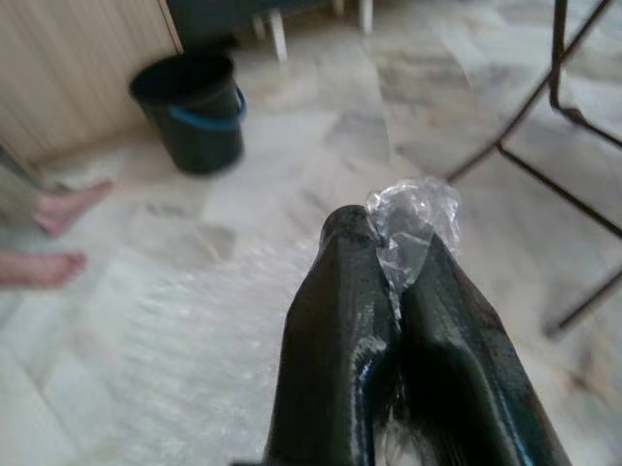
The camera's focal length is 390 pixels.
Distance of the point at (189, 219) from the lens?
108.2 cm
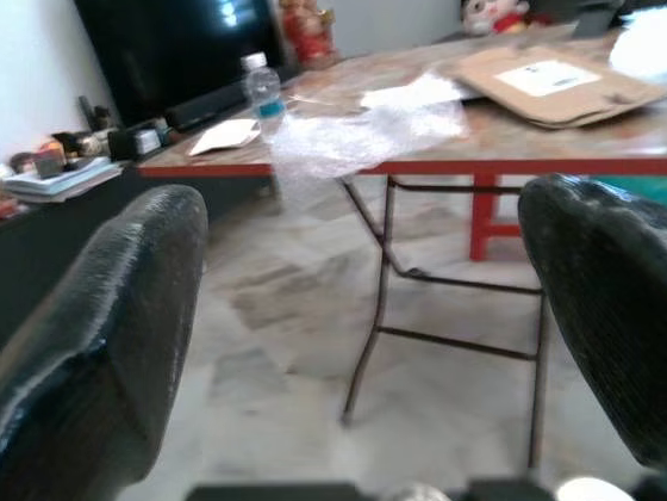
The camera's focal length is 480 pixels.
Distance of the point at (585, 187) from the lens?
8.3 cm
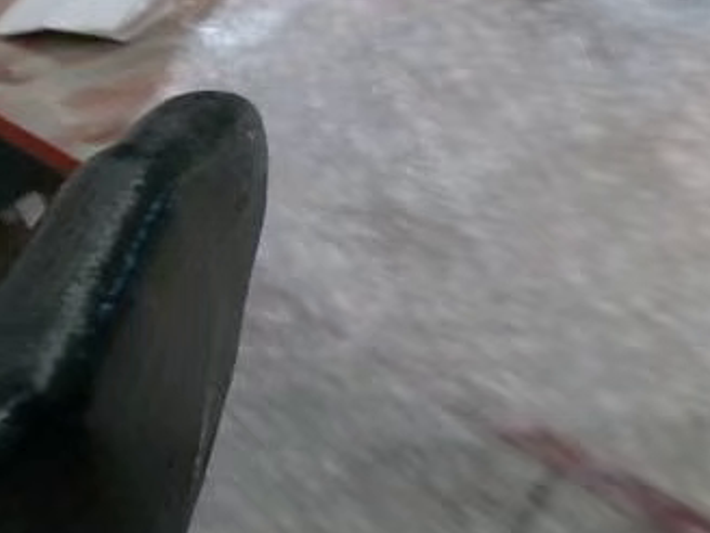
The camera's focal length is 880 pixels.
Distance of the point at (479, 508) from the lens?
18.3 cm
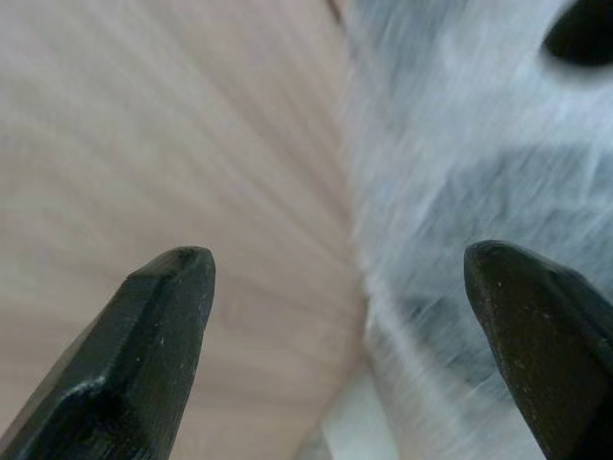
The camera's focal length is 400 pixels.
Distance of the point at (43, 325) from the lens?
25.3 cm
